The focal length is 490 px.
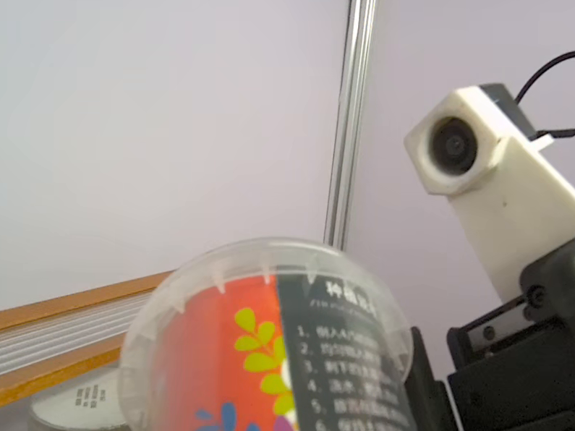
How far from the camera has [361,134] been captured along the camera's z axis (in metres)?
0.798

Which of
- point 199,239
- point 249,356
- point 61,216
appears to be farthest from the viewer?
point 199,239

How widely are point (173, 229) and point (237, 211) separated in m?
0.109

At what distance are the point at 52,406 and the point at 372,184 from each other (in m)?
0.584

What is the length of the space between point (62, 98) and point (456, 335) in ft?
1.358

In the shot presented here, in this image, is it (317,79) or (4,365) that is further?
(317,79)

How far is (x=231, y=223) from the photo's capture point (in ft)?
2.185

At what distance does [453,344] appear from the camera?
0.201 m

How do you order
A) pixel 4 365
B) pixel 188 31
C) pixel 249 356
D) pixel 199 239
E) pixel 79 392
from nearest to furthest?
pixel 249 356, pixel 4 365, pixel 79 392, pixel 188 31, pixel 199 239

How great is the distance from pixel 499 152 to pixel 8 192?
1.402ft

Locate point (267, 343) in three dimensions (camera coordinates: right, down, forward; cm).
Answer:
(-0.3, 2.0, 8.1)

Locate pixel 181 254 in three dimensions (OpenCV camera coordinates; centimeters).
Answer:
(-12.9, 4.9, 60.5)

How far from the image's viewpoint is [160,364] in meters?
0.091

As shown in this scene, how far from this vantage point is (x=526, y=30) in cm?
63.7

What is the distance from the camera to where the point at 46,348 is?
30.2 cm

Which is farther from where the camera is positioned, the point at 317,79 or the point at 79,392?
the point at 317,79

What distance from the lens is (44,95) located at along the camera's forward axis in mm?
455

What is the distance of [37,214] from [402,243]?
0.509 metres

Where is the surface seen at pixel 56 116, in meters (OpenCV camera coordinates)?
(-0.212, -0.083, 0.467)

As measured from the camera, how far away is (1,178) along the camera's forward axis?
0.438 metres

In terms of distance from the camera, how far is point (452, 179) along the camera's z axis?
0.559 ft

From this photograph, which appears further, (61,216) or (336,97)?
(336,97)

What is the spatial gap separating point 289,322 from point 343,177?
0.741 m
